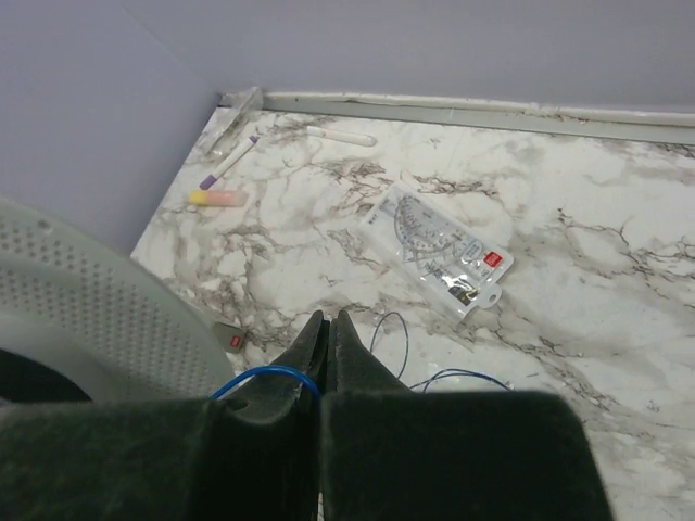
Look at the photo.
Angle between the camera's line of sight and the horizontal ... 50 deg
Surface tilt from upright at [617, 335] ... 90 deg
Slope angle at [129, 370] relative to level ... 65 deg
